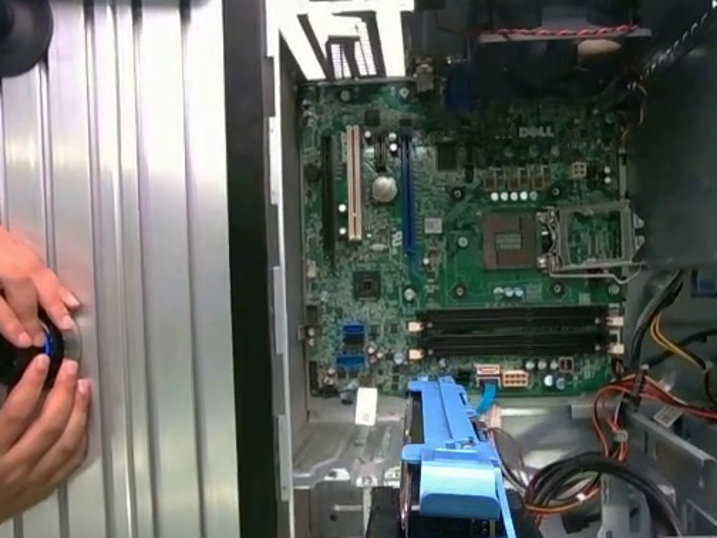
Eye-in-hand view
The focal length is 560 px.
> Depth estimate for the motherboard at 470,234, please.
437 mm, roughly.
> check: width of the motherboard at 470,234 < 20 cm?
nope
